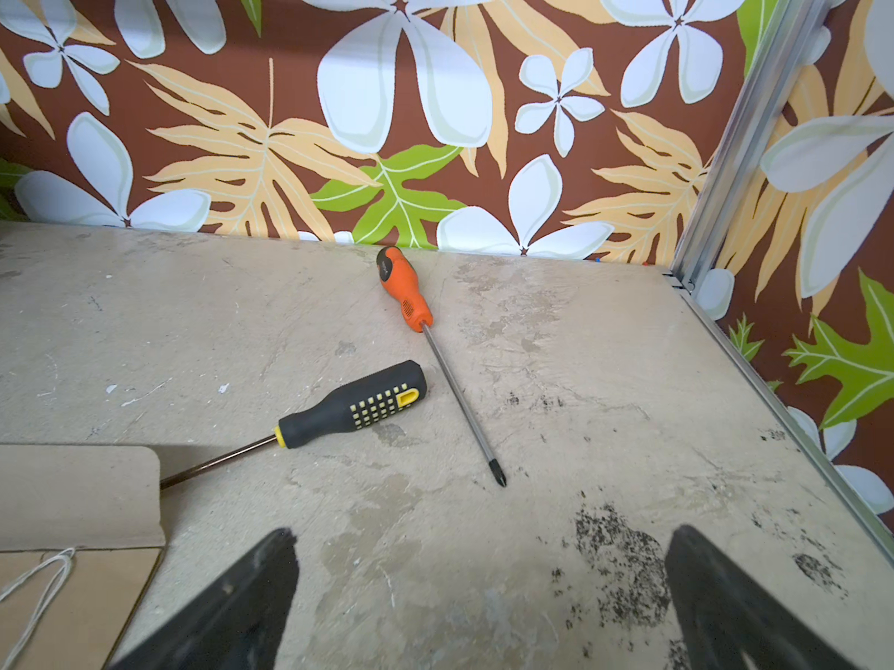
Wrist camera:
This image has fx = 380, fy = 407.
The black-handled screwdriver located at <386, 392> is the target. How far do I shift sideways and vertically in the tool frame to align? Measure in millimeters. left: 61 mm, then down: 51 mm
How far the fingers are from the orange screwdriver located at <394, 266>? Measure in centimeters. about 29.3 cm
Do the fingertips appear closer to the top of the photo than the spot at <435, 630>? yes
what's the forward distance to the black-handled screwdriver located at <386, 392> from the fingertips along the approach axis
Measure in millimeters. about 137 mm
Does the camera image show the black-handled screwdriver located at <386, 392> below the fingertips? no
